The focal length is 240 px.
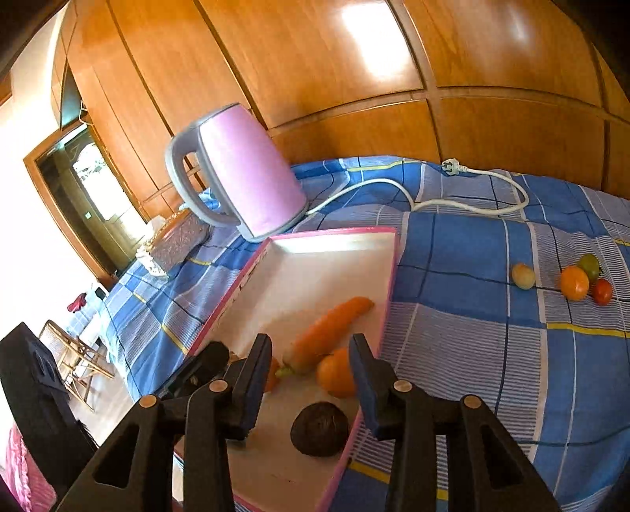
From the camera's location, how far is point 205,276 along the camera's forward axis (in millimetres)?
427

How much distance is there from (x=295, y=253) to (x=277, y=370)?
18.8 cm

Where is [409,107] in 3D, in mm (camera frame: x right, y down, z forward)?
(179, -301, 332)

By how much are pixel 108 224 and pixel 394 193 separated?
439.3 cm

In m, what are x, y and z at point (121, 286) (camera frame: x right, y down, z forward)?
(-0.679, 0.044, 0.681)

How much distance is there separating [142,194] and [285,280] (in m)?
1.262

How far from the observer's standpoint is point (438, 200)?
0.268 metres

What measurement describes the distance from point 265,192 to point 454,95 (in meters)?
0.374

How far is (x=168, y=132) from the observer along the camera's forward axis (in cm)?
62.8

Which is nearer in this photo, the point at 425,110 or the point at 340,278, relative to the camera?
the point at 340,278

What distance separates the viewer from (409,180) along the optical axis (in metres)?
0.383

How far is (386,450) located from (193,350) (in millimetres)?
212

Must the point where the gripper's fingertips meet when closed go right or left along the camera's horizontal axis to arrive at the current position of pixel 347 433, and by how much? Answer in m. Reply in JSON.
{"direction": "right", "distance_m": 0.024}

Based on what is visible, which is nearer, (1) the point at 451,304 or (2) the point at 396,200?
(1) the point at 451,304

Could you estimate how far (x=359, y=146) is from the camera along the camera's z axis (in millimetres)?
440

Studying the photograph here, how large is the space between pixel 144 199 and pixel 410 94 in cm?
136.4

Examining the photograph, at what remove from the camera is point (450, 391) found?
0.146 m

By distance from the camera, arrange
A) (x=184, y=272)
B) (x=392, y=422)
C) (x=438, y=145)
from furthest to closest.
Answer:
(x=184, y=272)
(x=438, y=145)
(x=392, y=422)

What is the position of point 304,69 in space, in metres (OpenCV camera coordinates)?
(-0.011, -0.404, 0.350)

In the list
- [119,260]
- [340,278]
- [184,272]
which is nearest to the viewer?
[340,278]

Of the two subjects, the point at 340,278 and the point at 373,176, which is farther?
the point at 373,176

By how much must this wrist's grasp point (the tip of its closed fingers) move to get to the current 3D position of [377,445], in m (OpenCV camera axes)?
(0.047, 0.085, 0.008)

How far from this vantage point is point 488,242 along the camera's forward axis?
0.221m

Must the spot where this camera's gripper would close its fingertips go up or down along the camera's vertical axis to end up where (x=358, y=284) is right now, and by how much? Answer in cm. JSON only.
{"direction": "up", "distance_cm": 2.6}

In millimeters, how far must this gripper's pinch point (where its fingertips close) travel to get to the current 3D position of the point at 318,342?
72

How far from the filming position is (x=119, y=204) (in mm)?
2949

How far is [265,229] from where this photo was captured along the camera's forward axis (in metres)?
0.403
